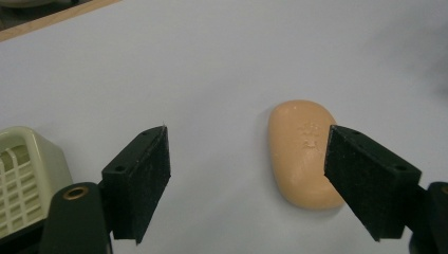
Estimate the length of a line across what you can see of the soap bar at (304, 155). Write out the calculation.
Real size ≈ 8.7 cm
Opposite edges: (299, 99), (309, 209)
Apparent size = √((309 - 299)² + (209 - 99)²) = 110 px
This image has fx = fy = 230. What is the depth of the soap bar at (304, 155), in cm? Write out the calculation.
Depth = focal length · real size / apparent size = 230 · 8.7 / 110 = 18.2 cm
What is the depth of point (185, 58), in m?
0.259
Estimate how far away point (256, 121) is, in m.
0.209
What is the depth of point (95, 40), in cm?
28.2
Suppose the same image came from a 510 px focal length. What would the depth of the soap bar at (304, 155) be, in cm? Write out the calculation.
Depth = focal length · real size / apparent size = 510 · 8.7 / 110 = 40.3 cm
